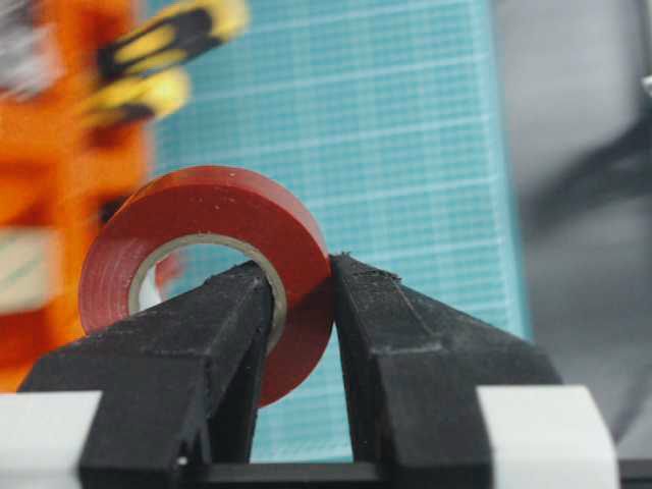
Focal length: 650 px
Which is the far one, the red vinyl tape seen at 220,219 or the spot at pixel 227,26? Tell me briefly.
the spot at pixel 227,26
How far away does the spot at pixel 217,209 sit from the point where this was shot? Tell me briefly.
The depth is 0.138 meters.
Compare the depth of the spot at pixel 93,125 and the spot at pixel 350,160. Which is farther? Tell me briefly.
The spot at pixel 350,160 is the farther one.
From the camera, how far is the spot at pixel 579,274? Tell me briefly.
Its depth is about 0.520 meters.
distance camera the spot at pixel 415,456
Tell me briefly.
Its depth is about 0.066 meters.
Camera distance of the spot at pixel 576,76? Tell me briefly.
About 0.529 meters.
